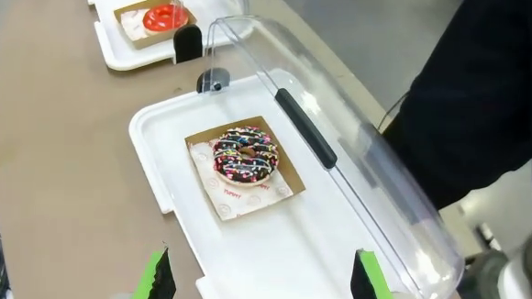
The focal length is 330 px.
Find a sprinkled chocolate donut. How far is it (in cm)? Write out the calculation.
Position in the image: (248, 140)
Opposite edges: (214, 155), (278, 155)
Span in the image = 278 − 214 = 64 px
Physical span ≈ 9.1 cm
Depth = focal length × physical span ÷ span in the image = 330 × 9.1 ÷ 64 = 46.9 cm
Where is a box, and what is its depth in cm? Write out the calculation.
Position in the image: (235, 209)
Opposite edges: (228, 124), (262, 208)
Span in the image = √((262 − 228)² + (208 − 124)²) = 91 px
Physical span ≈ 13.6 cm
Depth = focal length × physical span ÷ span in the image = 330 × 13.6 ÷ 91 = 49.3 cm
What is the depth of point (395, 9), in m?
2.665
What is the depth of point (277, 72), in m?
0.350
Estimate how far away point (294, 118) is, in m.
0.306
